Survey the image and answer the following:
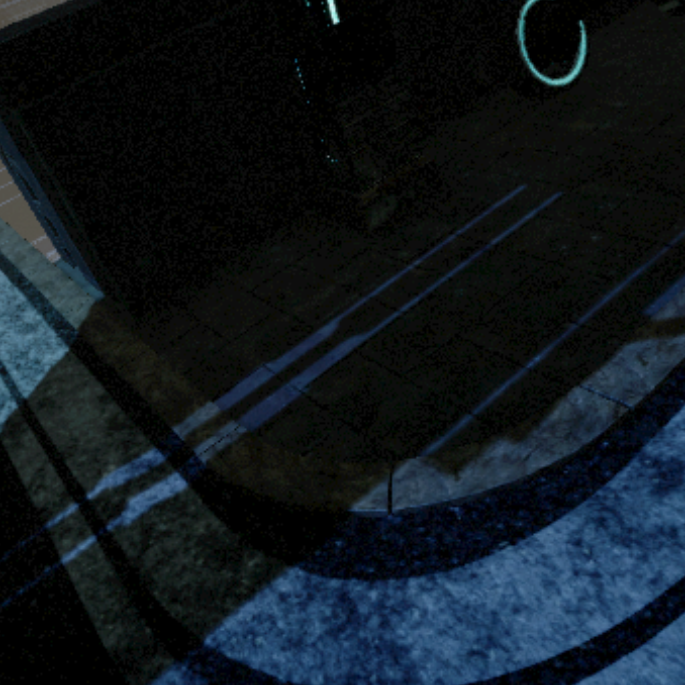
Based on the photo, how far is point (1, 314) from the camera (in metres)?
5.64

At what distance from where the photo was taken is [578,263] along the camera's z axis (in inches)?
154

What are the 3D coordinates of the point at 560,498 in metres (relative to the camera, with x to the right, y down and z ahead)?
(0.90, 0.65, 2.74)

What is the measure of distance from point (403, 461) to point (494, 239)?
6.47 feet

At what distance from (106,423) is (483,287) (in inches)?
97.7

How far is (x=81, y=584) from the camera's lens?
2.99 meters

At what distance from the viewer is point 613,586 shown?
236cm

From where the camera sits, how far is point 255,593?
272cm

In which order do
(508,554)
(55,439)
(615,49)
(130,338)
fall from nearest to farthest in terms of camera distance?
1. (508,554)
2. (55,439)
3. (130,338)
4. (615,49)

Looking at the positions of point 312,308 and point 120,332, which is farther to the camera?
point 120,332

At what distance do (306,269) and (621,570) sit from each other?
3.02 metres

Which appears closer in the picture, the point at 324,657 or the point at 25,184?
the point at 324,657

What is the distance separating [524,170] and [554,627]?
3641 mm

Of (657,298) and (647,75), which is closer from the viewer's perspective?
(657,298)

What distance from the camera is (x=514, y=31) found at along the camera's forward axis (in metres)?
5.46

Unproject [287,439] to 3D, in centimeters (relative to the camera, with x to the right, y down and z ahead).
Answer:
(-30, 51, 340)

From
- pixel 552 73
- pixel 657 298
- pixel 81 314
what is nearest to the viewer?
pixel 657 298

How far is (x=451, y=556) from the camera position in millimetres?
2641

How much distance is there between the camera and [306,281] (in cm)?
462

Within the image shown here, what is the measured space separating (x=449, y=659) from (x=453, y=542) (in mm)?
501

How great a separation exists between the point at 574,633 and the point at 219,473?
1.80m

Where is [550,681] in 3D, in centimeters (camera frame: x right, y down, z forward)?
(68, 112, 216)

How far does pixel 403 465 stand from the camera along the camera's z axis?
3023mm
